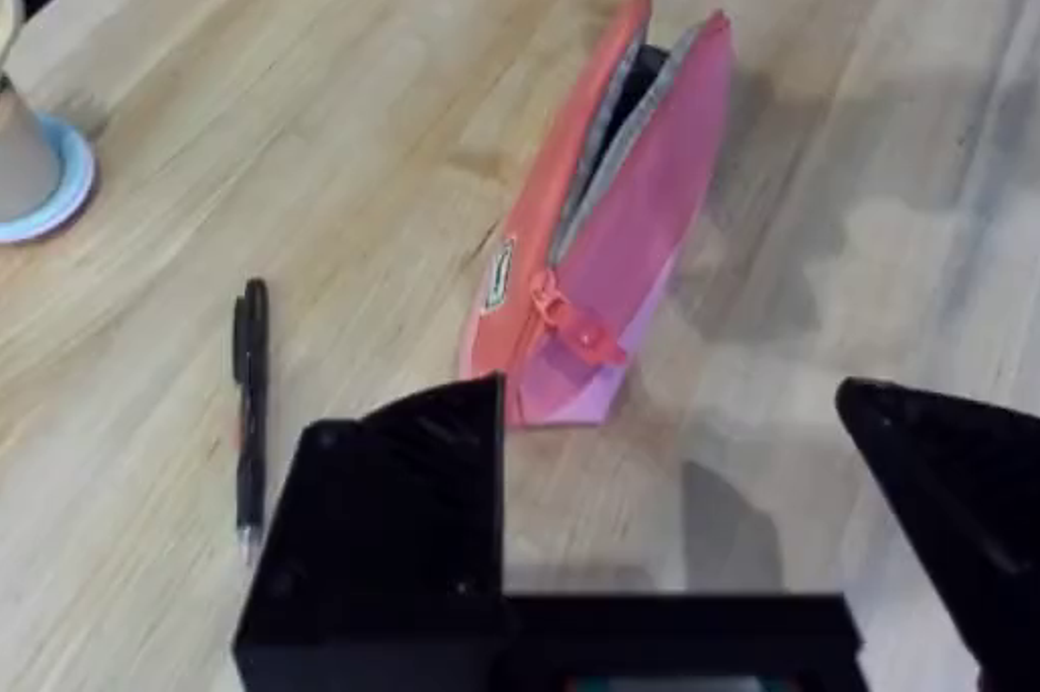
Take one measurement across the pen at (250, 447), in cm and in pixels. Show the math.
Real size: about 13.8 cm
Endpoints: (250, 280), (250, 563)
Apparent size = 563 - 280 = 283 px
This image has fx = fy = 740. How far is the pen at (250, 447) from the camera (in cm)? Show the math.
Depth = focal length * real size / apparent size = 740 * 13.8 / 283 = 36.1 cm
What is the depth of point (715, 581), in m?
0.34
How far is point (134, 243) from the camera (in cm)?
39.1
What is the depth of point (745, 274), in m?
0.40
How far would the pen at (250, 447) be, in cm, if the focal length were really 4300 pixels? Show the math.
Depth = focal length * real size / apparent size = 4300 * 13.8 / 283 = 209.7 cm
